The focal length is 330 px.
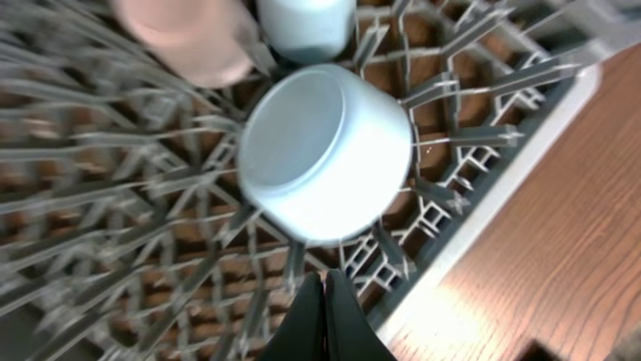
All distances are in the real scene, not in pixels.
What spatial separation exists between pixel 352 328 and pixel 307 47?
212 millimetres

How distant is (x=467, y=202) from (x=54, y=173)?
36.4cm

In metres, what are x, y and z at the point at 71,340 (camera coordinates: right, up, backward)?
(-0.192, -0.126, -0.251)

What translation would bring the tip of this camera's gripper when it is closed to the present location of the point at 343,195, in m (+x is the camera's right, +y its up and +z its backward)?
(0.014, 0.026, -0.079)

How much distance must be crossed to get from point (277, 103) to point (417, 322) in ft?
0.790

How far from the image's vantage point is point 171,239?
0.957ft

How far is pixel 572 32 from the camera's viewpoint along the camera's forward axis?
0.772 ft

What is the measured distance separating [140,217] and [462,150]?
11.30 inches

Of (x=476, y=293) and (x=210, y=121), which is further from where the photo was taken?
(x=476, y=293)

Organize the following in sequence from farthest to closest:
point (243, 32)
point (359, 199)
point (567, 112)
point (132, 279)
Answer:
point (132, 279), point (567, 112), point (243, 32), point (359, 199)

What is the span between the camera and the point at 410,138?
0.194m

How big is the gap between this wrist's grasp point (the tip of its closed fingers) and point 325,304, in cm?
2.3

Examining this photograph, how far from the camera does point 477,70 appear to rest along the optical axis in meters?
0.288

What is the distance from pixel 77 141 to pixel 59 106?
0.105 feet

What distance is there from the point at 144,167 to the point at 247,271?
0.130 metres

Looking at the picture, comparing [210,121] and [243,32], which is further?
[210,121]

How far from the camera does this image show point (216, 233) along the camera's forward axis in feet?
0.960

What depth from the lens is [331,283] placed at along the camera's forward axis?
83 millimetres

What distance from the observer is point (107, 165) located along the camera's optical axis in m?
0.285

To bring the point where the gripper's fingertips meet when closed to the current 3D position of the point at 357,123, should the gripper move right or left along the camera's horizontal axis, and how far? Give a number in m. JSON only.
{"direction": "right", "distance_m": 0.021}

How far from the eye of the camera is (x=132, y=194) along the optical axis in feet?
0.927

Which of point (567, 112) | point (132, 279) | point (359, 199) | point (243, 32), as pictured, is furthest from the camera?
point (132, 279)

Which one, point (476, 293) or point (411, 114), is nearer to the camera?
point (411, 114)

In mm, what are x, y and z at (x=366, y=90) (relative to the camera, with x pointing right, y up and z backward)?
(27, 49, -182)

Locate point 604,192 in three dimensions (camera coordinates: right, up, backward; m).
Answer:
(0.264, -0.012, -0.296)

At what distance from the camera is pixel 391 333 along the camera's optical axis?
29.1 centimetres

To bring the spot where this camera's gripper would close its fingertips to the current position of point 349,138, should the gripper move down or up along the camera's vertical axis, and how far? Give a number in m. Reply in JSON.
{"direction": "up", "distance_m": 0.056}
